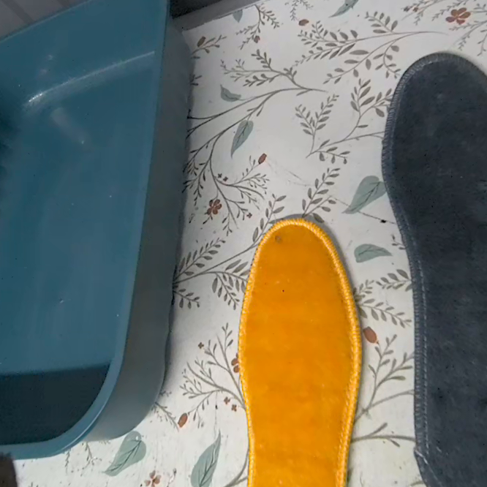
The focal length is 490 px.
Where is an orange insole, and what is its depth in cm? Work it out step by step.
Pixel: (300, 331)
Opposite edges: (249, 434), (350, 436)
Size in the image = sqrt((350 - 249)^2 + (436 - 434)^2) = 101 px
True size ≈ 5.9 cm
Depth = focal length * true size / size in the image = 490 * 5.9 / 101 = 28.6 cm
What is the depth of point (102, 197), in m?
0.429
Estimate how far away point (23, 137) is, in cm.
51.2
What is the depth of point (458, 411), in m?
0.252
